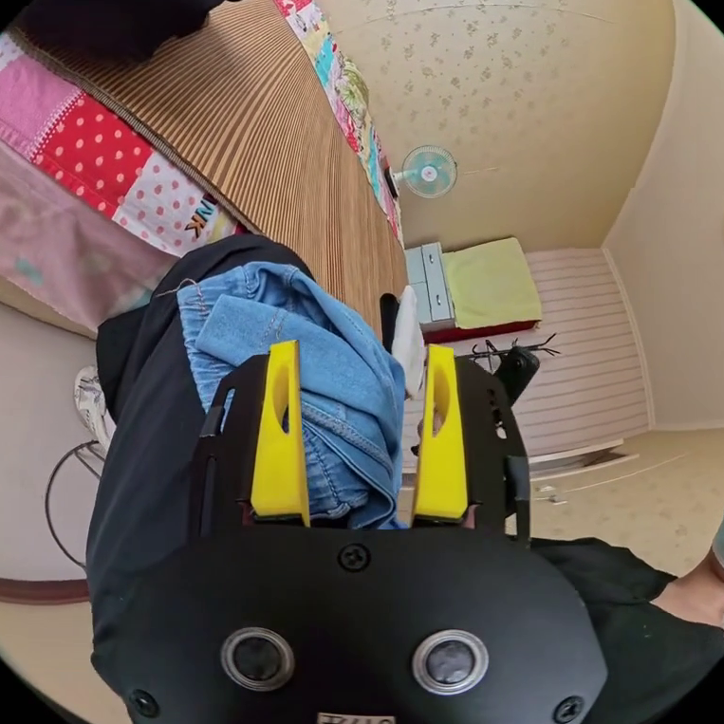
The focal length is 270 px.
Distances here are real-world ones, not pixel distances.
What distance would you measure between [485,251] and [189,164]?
315.0cm

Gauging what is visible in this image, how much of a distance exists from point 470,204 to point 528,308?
1.248m

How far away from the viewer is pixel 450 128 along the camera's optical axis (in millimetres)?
1473

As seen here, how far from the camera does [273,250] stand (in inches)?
12.05

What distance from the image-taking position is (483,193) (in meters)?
2.076

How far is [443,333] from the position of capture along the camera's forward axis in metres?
2.967

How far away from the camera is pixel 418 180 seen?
1724 millimetres

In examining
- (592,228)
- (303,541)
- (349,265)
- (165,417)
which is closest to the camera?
(303,541)

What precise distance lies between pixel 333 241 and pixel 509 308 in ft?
8.239

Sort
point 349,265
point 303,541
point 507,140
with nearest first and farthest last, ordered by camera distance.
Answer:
point 303,541 → point 349,265 → point 507,140

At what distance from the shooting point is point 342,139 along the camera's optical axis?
87.2cm

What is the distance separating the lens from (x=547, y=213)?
2.173 metres

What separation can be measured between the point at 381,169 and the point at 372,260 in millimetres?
1111

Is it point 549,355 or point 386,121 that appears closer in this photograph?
point 386,121

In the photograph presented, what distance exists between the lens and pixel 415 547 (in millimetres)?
49

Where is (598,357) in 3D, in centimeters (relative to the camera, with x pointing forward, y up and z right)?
(234.7, 2.2, 272.3)

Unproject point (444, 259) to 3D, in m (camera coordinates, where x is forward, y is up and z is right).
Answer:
(2.885, 1.194, 0.966)

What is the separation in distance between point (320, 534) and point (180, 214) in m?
0.366

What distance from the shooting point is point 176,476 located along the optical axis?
0.557ft

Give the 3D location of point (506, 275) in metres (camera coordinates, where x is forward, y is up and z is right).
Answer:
(2.596, 0.944, 1.597)

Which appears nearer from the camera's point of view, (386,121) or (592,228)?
(386,121)

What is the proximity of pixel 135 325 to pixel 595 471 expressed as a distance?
2565 millimetres

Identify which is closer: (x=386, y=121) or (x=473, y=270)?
(x=386, y=121)
